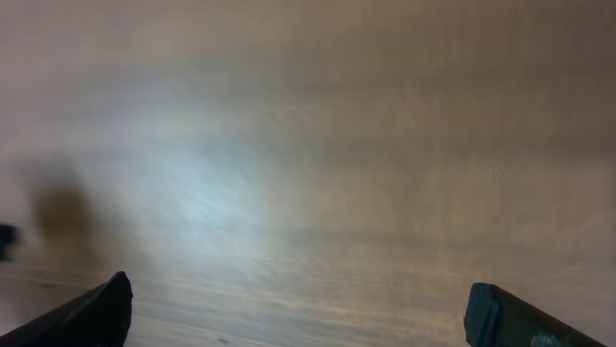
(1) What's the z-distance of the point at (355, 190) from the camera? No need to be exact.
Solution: ~241 millimetres
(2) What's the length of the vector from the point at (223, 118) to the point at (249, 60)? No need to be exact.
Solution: ~53 millimetres
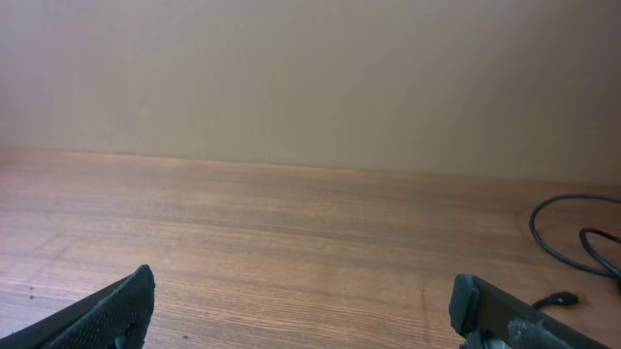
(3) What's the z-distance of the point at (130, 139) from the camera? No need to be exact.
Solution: ~687 millimetres
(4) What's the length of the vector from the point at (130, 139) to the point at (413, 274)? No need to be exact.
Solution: ~635 millimetres
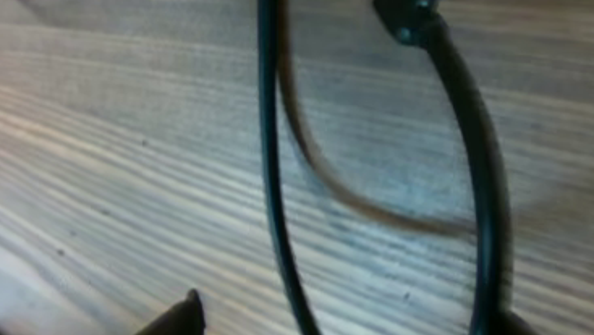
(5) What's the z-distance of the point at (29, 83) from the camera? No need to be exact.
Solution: ~267 millimetres
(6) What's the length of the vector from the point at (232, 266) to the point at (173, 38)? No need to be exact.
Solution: ~94 millimetres
